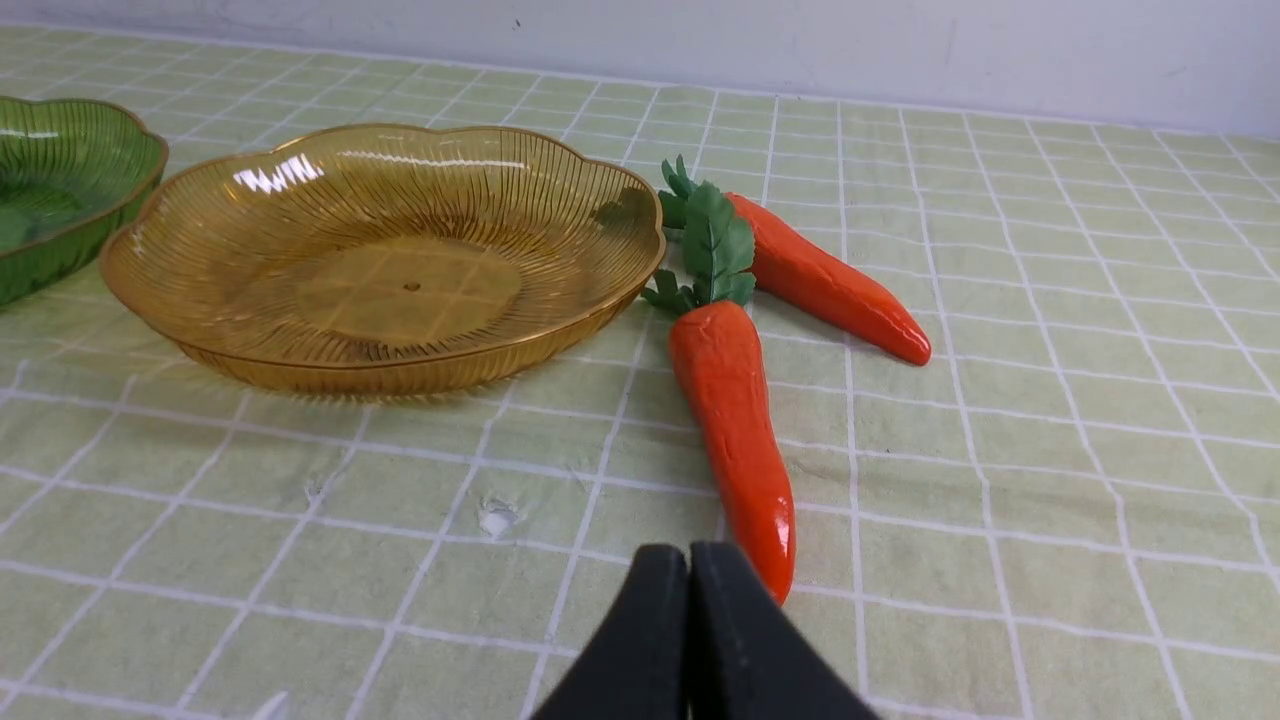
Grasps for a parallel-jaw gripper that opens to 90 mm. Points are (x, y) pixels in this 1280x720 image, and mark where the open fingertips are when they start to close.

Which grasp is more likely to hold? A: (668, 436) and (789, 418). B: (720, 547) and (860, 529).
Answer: A

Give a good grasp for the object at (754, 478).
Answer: [[667, 448], [792, 448]]

